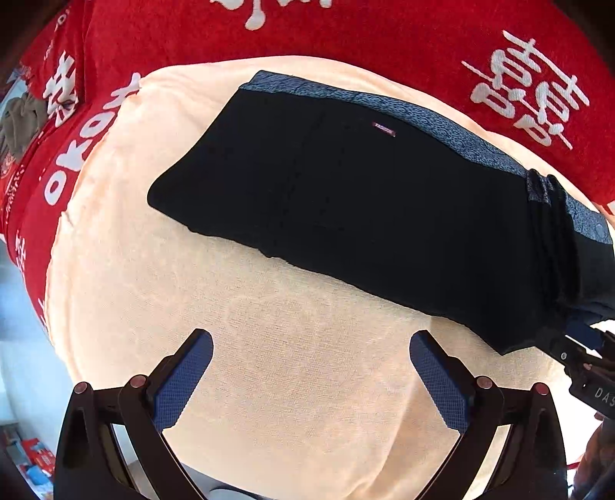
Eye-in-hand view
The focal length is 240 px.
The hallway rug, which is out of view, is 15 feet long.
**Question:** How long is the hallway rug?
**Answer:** 15 feet

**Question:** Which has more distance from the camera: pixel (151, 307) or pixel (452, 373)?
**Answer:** pixel (151, 307)

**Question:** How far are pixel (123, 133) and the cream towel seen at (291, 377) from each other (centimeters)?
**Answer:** about 39.1 centimetres

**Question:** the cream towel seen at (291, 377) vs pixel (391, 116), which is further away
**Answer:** pixel (391, 116)

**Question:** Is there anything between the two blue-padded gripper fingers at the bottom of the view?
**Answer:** No, the two fingers are open with nothing held between them.

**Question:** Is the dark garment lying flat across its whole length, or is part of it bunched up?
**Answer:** Bunched up at the right end

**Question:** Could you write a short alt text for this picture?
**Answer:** A black garment with a blue-grey band lies on a cream cloth, with red fabric bearing white characters behind it.

